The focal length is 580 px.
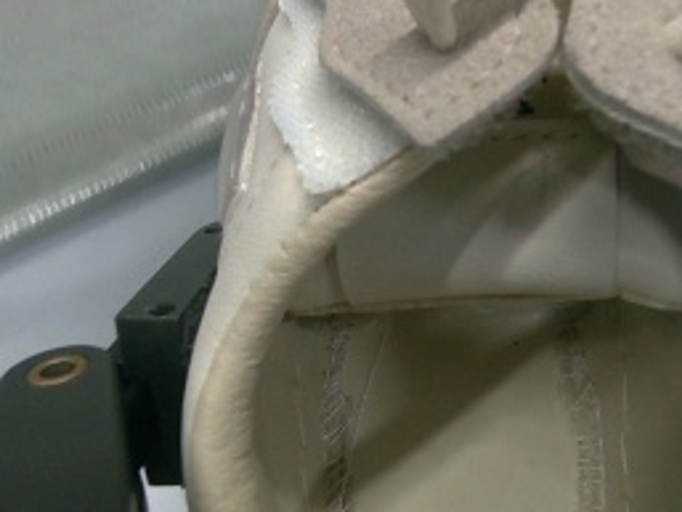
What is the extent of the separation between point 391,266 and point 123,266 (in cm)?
11.6

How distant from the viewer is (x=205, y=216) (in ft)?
0.549

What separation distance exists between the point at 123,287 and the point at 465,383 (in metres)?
0.103

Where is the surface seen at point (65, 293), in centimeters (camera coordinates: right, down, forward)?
(-7.2, 1.0, 16.1)

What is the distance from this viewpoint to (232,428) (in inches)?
2.50

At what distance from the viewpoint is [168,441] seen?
7.8 centimetres

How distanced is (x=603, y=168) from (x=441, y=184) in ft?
0.057

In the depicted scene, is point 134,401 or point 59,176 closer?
point 134,401

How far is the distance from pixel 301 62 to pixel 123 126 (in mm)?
133

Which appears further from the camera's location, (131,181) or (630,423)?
(131,181)

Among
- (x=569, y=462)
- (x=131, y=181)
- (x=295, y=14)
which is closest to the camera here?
(x=295, y=14)

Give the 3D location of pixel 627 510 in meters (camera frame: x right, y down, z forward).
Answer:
(0.042, 0.037, 0.079)

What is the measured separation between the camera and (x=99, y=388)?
0.071m

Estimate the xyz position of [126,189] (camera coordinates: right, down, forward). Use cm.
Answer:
(-5.9, -1.9, 17.0)

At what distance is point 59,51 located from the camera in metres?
0.192

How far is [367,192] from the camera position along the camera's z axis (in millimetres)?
52

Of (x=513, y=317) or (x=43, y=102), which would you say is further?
(x=43, y=102)

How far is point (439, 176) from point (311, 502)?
6.0 centimetres

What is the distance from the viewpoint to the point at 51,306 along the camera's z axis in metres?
0.160

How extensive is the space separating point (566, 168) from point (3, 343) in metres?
0.149

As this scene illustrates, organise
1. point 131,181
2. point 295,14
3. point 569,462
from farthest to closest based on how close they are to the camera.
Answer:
point 131,181 > point 569,462 > point 295,14

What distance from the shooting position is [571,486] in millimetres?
86

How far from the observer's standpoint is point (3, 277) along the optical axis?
164 mm
